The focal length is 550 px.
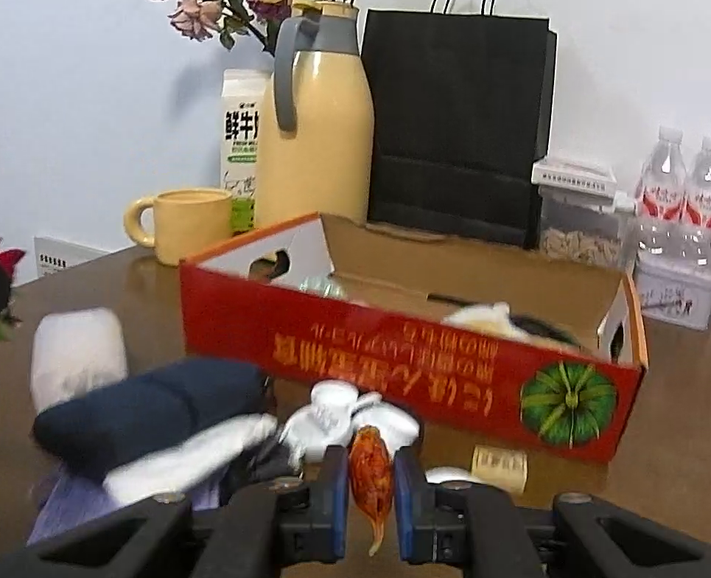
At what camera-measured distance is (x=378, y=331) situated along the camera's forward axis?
0.337 metres

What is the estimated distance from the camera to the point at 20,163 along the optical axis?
4.143ft

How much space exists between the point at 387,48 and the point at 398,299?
351 millimetres

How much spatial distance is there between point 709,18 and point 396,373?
0.649 meters

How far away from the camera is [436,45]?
0.644 m

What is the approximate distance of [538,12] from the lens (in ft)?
2.174

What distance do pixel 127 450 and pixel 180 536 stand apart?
0.609 ft

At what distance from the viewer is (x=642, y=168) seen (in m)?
0.648

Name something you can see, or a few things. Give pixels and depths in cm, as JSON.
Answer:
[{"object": "small tan block", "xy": [500, 465], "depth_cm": 28.3}, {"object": "frosted plastic container", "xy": [79, 354], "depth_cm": 31.2}, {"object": "dark blue pouch", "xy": [156, 410], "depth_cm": 25.0}, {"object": "white cloth", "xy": [193, 458], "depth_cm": 24.4}, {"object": "small orange trinket", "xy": [371, 480], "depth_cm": 12.4}]

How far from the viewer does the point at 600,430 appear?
0.295 m

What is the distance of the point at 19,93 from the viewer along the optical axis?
3.942 ft

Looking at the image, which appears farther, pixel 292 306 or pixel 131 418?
pixel 292 306

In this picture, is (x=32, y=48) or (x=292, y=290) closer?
(x=292, y=290)

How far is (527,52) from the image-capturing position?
58.1cm

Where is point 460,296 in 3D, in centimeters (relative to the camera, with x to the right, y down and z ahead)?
(10.5, 0.7, 54.8)

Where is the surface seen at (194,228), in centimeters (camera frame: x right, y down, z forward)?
(-18.2, -6.9, 59.9)

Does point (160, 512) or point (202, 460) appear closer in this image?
point (160, 512)
